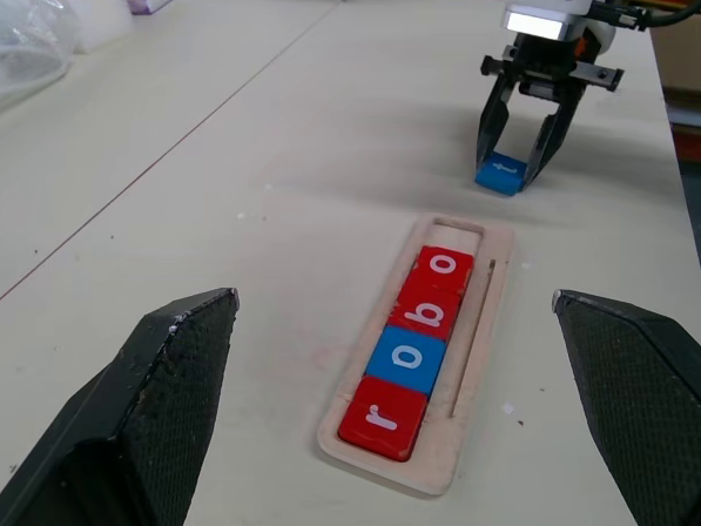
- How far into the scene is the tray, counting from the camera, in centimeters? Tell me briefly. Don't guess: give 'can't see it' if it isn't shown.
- From where the picture was taken, the tray is about 21.7 cm away.
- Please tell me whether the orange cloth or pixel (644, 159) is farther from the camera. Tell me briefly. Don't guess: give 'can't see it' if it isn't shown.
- can't see it
